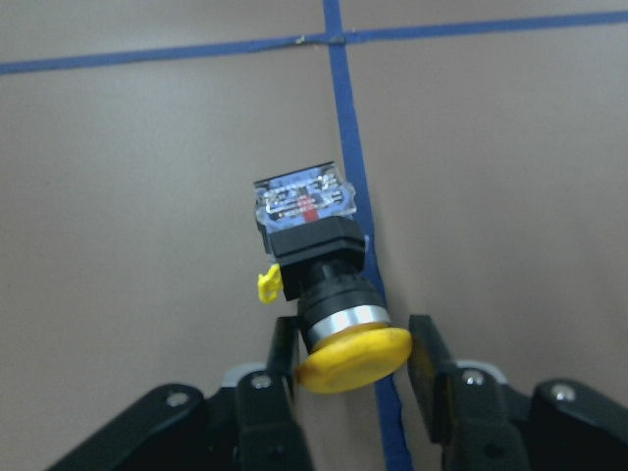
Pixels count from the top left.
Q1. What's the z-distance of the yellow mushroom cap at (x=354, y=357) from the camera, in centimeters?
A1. Estimated at 13.4 cm.

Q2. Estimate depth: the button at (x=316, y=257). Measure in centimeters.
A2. About 15.7 cm from the camera.

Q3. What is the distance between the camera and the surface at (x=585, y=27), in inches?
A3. Estimated at 11.3 in.

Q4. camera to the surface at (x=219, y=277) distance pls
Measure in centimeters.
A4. It's about 19.8 cm away.

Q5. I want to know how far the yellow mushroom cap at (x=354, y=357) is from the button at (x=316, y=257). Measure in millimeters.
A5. Estimated: 38 mm.

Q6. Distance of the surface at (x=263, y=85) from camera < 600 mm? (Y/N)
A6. Y

